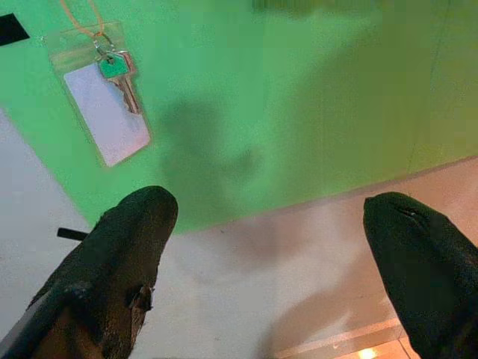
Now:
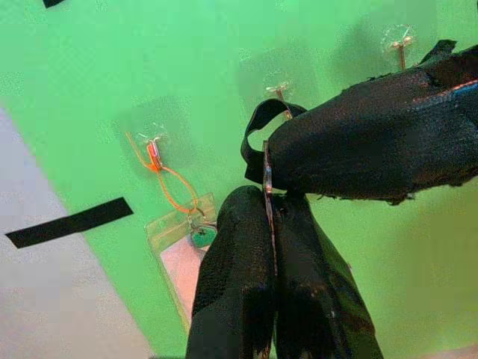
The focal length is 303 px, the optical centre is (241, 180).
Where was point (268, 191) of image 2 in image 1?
moved
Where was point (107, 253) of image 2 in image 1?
out of view
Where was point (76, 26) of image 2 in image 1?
out of view
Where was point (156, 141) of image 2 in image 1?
out of view
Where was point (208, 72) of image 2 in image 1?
out of view
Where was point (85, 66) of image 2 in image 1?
out of view
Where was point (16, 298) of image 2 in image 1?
out of view
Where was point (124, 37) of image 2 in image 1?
out of view
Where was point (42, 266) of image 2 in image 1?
out of view
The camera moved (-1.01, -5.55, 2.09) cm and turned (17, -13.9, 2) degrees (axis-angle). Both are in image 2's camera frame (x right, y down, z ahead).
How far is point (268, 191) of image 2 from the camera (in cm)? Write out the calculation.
In image 1: it moved, so can't triangulate
Depth by eye ~ 8.4 cm
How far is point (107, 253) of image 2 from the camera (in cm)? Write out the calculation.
In image 1: out of view, so can't triangulate
Depth by eye ~ 26.6 cm
